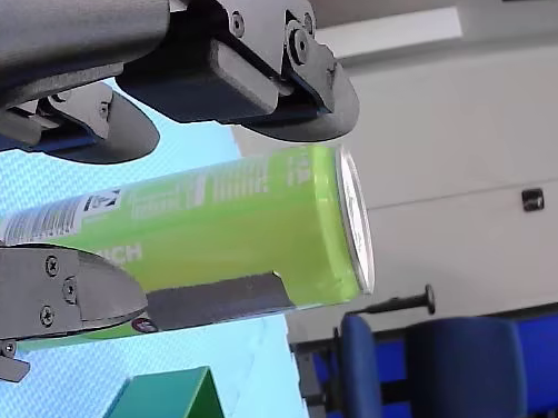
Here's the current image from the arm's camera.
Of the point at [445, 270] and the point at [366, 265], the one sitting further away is the point at [445, 270].
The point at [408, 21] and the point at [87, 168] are 7.4 feet apart.
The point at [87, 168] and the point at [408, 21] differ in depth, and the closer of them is the point at [87, 168].
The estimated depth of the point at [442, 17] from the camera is 8.1 feet.
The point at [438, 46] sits 8.0 feet from the camera.
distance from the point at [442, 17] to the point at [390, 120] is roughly 1.4 feet
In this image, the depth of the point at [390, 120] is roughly 8.0 feet.
